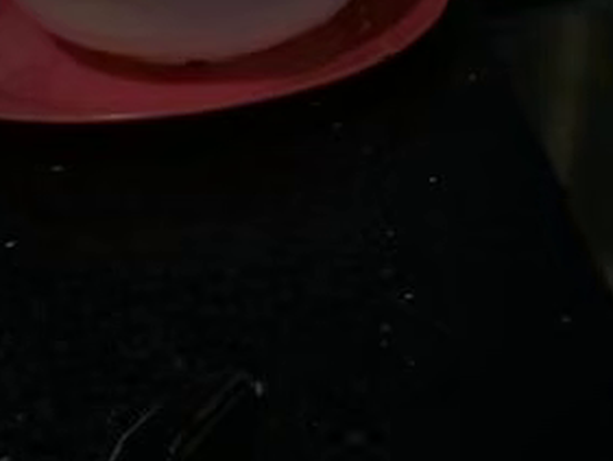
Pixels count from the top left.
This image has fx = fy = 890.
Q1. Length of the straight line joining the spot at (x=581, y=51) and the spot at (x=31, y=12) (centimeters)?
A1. 27.8cm

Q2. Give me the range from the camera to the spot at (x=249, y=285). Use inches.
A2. 9.2in

